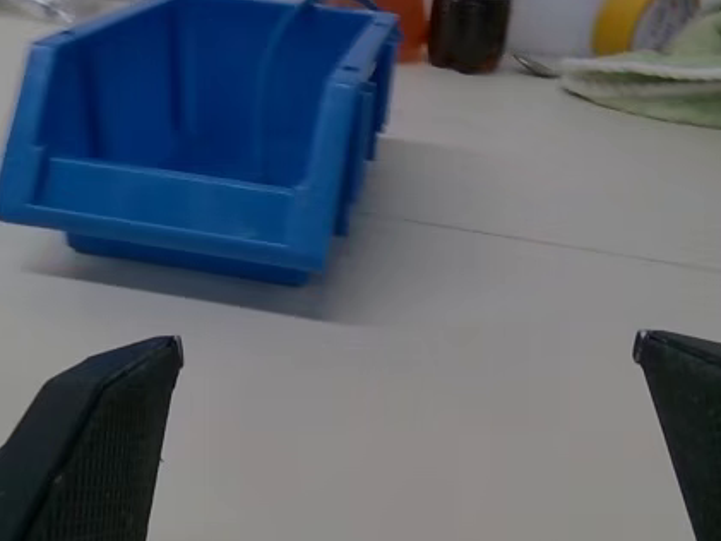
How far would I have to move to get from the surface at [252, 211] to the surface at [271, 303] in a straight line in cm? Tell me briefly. Straight-line distance, the surface at [252, 211] to the surface at [271, 303]: 3.9 cm.
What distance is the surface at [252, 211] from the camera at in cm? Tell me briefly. The surface at [252, 211] has a depth from the camera of 24.2 cm.
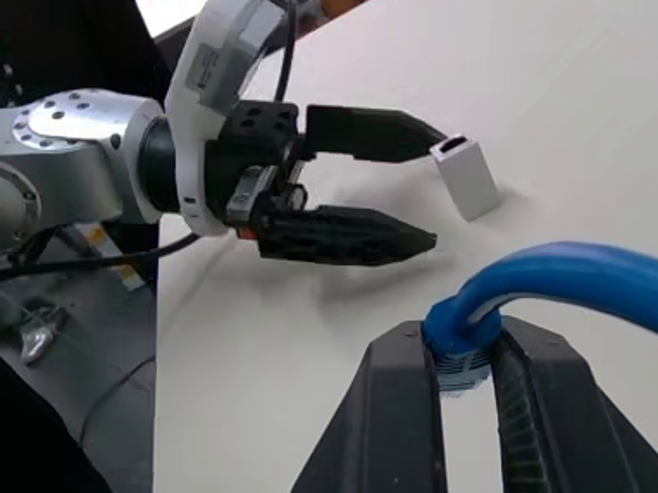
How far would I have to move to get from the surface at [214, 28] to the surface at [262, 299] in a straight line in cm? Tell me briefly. Straight-line distance, the surface at [214, 28] to the surface at [262, 299]: 13.3 cm.
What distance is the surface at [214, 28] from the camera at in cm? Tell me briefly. The surface at [214, 28] has a depth from the camera of 27.5 cm.
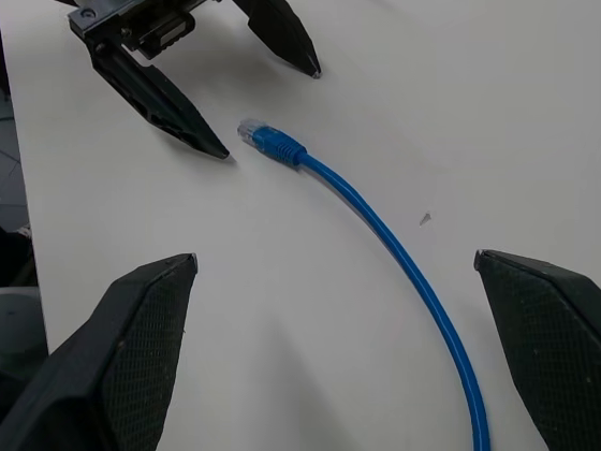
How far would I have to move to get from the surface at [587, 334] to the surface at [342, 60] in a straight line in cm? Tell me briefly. Straight-line distance, the surface at [587, 334] to the surface at [342, 60]: 21.5 cm.
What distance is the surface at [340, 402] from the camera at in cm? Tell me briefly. The surface at [340, 402] has a depth from the camera of 14.7 cm.
